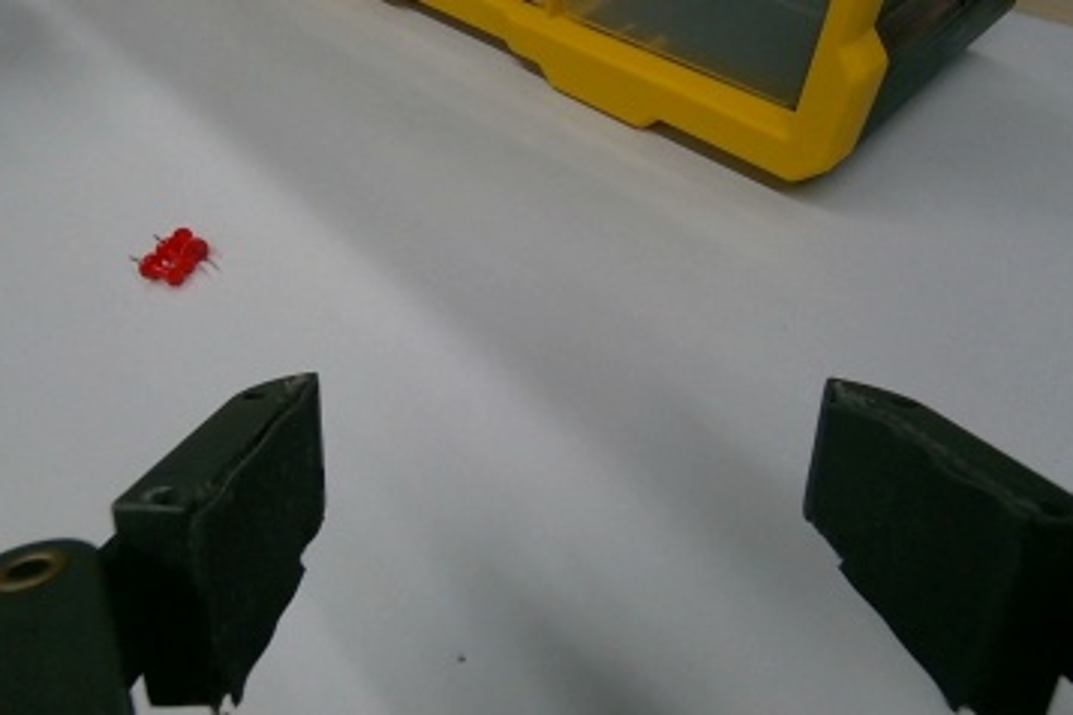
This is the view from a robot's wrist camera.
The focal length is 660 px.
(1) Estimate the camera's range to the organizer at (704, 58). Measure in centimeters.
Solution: around 24.1 centimeters
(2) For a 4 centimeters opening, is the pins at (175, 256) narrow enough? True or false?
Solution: true
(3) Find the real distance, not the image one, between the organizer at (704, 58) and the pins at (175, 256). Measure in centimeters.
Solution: around 20.7 centimeters
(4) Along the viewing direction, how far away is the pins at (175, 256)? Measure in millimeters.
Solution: around 235 millimeters
